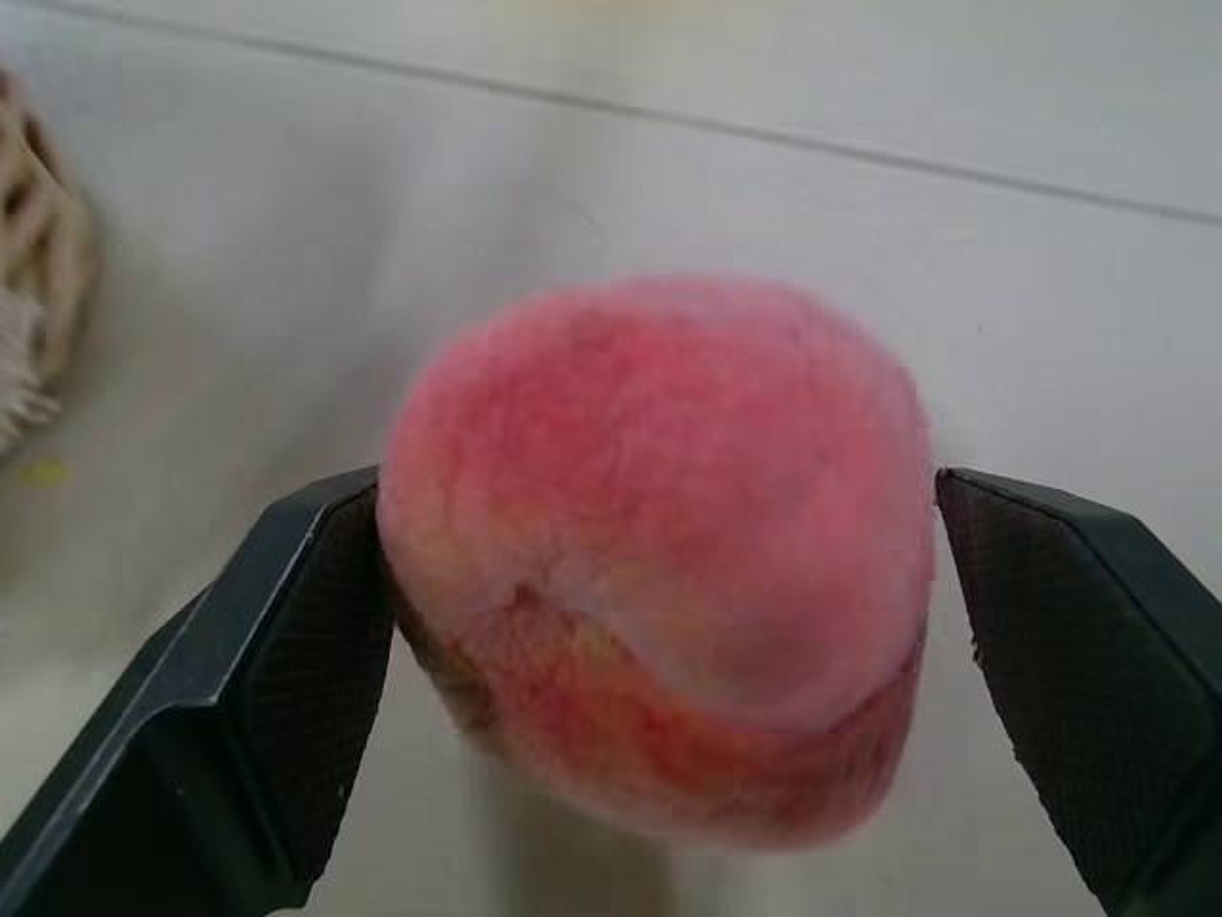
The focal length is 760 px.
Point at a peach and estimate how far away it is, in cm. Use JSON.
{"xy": [657, 575], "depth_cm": 6.4}
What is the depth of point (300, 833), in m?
0.07
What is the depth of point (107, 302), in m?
0.15
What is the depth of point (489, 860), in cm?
9.6
